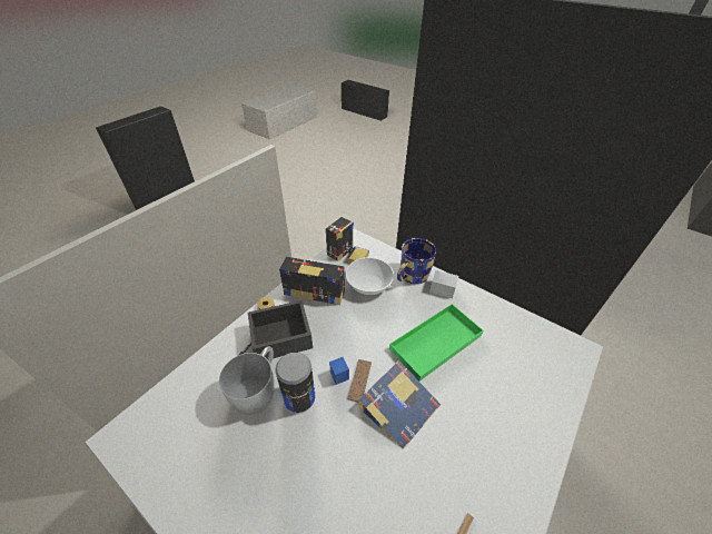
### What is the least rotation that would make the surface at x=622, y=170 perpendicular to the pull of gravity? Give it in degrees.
90°.

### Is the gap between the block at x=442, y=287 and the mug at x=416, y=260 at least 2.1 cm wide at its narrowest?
Nope.

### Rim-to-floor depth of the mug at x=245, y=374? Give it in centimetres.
8.0 cm.

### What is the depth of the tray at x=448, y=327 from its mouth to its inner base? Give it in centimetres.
2.0 cm.

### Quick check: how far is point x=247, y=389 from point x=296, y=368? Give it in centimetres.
16.8 cm.

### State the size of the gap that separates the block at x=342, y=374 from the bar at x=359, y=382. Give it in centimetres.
0.8 cm.

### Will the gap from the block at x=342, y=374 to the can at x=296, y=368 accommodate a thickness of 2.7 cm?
Yep.

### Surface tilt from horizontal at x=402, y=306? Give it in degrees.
0°.

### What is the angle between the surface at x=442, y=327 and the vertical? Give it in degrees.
90°.

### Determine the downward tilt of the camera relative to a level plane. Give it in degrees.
44°.

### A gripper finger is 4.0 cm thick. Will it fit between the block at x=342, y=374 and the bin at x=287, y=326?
Yep.

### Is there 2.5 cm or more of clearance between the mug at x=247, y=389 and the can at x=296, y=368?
Nope.

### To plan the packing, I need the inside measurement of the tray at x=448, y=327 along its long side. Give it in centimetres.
19.9 cm.

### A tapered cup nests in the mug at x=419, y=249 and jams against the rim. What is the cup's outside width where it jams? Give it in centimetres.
8.3 cm.

